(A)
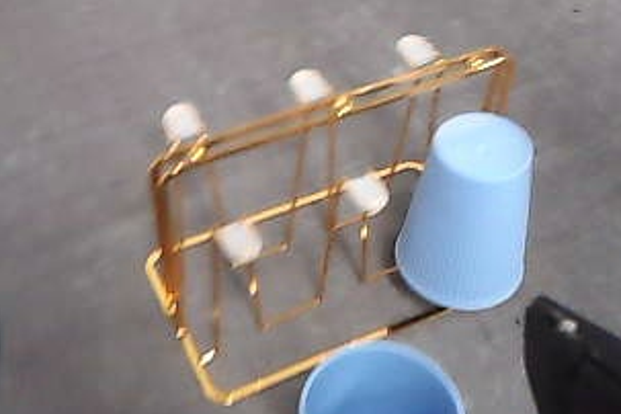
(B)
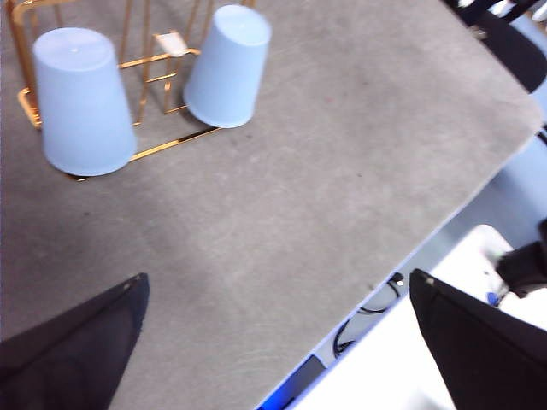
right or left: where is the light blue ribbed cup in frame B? Left
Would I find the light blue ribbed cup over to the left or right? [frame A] Right
